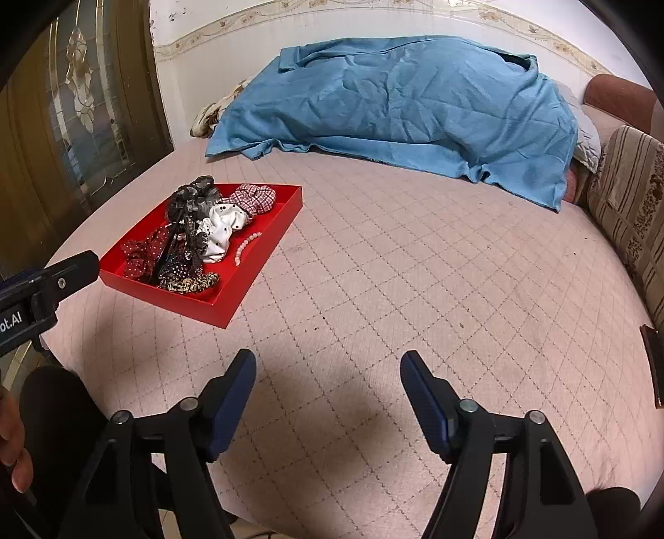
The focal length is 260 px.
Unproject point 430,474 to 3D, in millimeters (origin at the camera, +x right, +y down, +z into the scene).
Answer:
(74, 134, 134)

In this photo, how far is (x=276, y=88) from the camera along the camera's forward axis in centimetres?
58.6

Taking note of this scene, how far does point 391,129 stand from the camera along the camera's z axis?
0.497 metres

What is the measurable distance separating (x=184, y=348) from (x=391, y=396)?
0.188 metres

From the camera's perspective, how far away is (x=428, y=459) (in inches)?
5.60

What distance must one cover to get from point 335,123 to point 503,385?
60.8 cm

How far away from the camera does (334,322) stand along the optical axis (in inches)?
9.10

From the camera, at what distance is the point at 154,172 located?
602 millimetres

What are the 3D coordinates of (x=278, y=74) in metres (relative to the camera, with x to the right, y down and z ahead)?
(-0.165, -0.721, 0.628)

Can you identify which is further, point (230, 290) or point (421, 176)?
point (421, 176)

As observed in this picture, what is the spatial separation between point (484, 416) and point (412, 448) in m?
0.115

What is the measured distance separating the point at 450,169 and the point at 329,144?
295mm

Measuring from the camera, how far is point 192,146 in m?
0.693

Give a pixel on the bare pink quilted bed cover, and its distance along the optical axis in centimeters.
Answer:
[415,270], 27.9 centimeters

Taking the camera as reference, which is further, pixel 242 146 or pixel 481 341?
pixel 242 146

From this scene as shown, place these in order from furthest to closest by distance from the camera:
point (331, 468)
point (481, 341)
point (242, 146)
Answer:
point (242, 146) → point (481, 341) → point (331, 468)

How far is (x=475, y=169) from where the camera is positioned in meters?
0.478

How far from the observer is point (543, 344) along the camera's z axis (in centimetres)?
19.4
